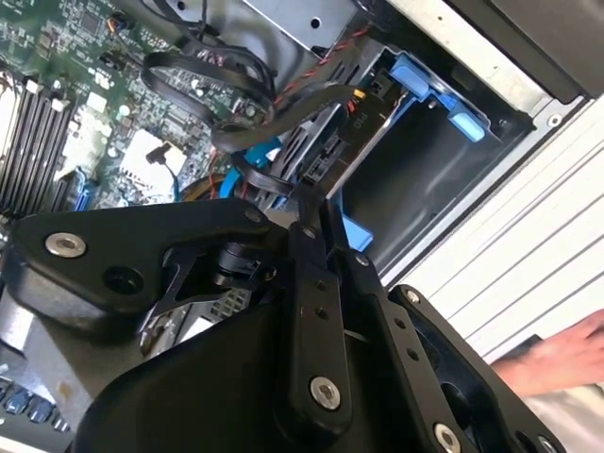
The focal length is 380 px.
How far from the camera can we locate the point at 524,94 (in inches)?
5.57

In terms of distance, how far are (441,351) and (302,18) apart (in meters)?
0.175

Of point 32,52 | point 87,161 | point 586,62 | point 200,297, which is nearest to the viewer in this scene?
point 200,297

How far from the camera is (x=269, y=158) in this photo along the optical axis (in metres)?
0.232

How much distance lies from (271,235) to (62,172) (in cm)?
30.6

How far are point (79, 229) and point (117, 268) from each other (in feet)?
0.040

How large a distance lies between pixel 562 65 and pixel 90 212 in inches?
6.28

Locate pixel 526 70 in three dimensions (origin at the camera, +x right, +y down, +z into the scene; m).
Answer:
(0.083, -0.057, 0.137)

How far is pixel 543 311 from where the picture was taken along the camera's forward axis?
404 millimetres

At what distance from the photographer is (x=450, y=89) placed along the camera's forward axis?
0.511 ft

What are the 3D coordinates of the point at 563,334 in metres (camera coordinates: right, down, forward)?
(0.384, 0.160, 0.539)

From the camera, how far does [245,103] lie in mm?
295

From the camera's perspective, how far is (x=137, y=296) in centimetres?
6.9

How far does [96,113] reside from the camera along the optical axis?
0.308 m

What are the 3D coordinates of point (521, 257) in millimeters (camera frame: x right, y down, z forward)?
(219, 32, 367)

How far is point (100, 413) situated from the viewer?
0.176 feet

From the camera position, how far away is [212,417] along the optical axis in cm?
6.0

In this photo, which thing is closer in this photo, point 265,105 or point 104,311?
point 104,311

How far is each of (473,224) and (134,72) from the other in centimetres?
32.3

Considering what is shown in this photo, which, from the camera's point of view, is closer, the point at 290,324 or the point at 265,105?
the point at 290,324

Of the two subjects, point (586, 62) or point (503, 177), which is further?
point (503, 177)

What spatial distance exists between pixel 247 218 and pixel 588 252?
38.9cm

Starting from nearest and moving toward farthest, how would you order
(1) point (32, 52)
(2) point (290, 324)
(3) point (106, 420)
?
(3) point (106, 420) → (2) point (290, 324) → (1) point (32, 52)
